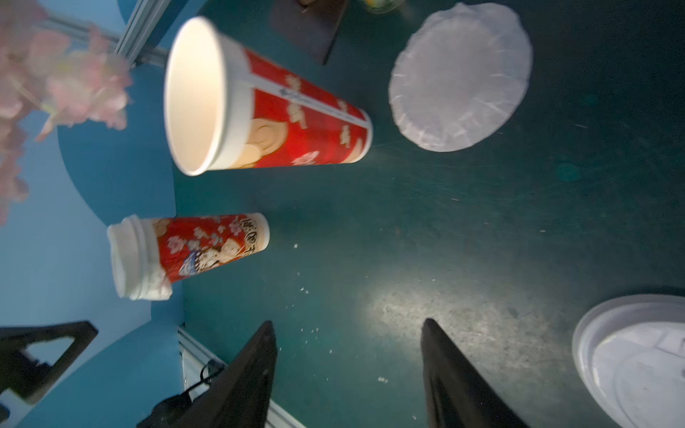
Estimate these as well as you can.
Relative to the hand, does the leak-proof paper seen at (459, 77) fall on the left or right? Should be right.
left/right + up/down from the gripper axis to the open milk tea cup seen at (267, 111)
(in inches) The gripper should go 1.9 in to the left and 2.8 in up.
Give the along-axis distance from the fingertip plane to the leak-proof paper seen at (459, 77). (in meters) Estimated 0.170 m.
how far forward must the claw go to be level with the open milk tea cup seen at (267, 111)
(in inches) Around 3.7 in to go.
